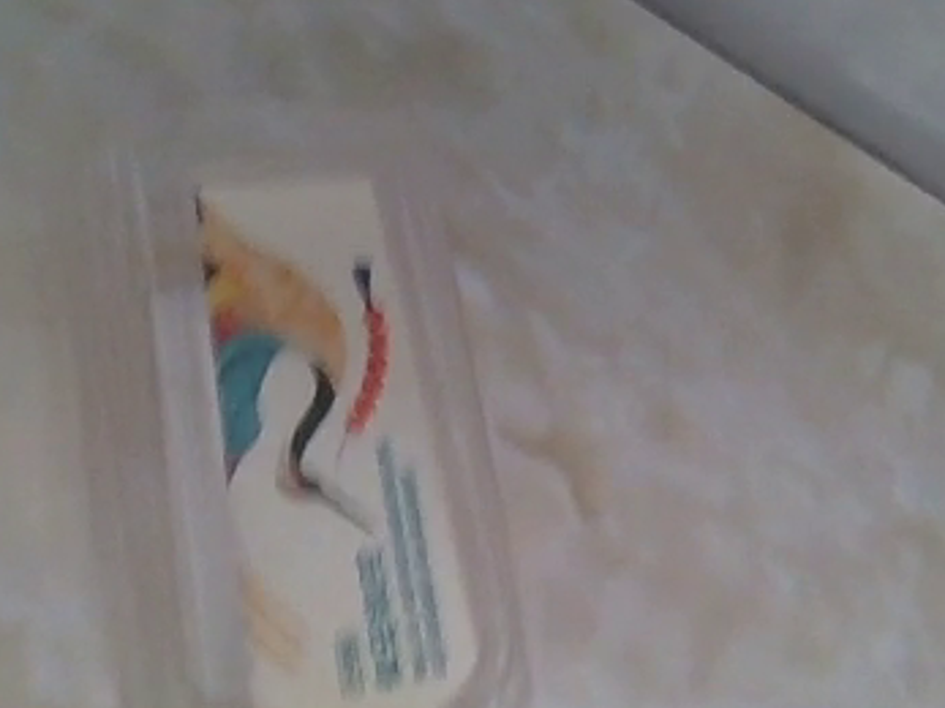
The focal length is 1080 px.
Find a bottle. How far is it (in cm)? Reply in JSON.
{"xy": [317, 589], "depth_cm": 16.4}
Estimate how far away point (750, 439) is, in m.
0.244
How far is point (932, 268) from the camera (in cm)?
27.4
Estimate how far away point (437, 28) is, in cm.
23.3
